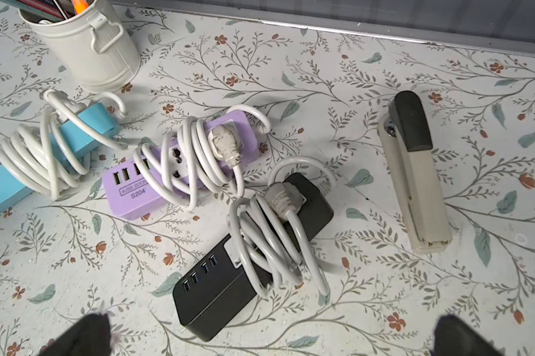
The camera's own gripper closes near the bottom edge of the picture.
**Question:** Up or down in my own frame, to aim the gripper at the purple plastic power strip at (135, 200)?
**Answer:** You'd move down.

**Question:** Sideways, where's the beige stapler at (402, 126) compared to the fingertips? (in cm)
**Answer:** 12.6cm to the right or so.

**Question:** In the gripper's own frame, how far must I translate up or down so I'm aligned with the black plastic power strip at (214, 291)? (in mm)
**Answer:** Shift 141mm down.

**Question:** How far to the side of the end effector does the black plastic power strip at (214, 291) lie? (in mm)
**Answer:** 52mm to the left, approximately.

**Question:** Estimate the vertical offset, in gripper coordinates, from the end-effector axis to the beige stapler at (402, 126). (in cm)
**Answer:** It's 4.6cm down in the gripper's frame.

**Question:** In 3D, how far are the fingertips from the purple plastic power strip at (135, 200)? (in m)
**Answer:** That's about 0.271m.

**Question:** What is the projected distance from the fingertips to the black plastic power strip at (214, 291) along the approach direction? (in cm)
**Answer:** 13.7cm in the pointing direction.

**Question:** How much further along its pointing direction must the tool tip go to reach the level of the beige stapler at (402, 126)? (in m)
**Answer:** Close to 0.244m.

